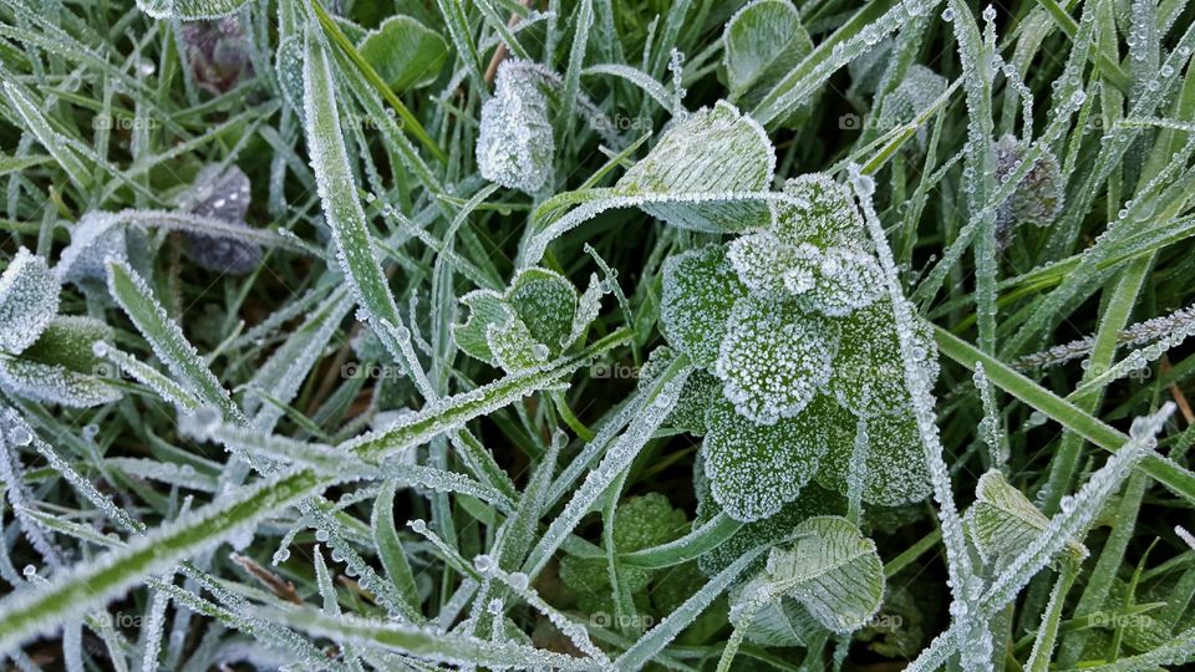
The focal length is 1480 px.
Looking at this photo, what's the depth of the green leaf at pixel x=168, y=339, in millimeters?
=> 208 mm.
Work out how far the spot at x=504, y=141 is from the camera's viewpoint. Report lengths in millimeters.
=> 239 mm.
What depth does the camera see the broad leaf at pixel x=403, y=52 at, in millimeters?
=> 255 mm.
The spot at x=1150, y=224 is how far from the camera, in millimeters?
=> 230 mm.
